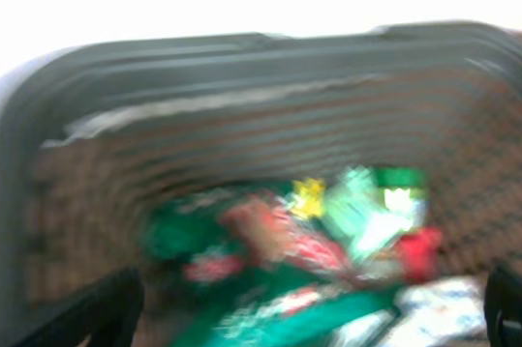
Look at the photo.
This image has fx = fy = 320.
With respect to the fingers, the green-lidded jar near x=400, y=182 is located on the right.
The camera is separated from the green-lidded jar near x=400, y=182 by 41 centimetres.
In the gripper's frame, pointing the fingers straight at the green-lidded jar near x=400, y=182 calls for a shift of 15 centimetres to the right and 12 centimetres down.
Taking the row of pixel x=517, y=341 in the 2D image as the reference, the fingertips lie above it.
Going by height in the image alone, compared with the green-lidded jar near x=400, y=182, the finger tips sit lower.
